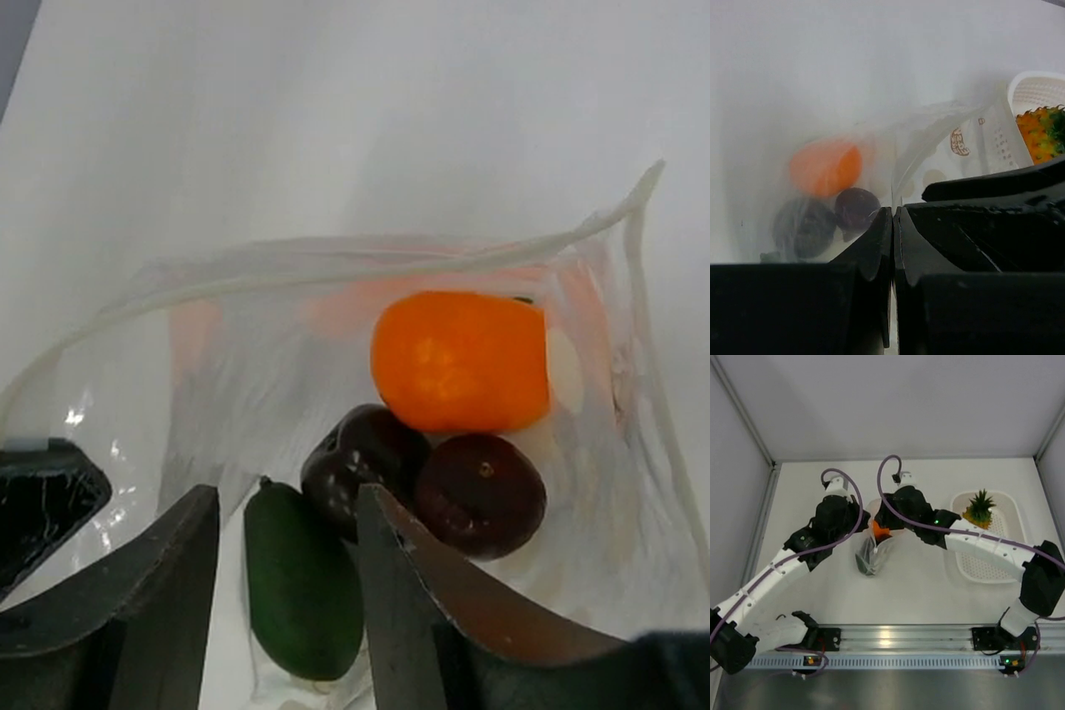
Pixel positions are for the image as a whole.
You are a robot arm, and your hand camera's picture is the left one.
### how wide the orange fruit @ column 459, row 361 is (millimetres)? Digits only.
73

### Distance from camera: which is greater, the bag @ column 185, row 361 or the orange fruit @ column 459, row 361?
bag

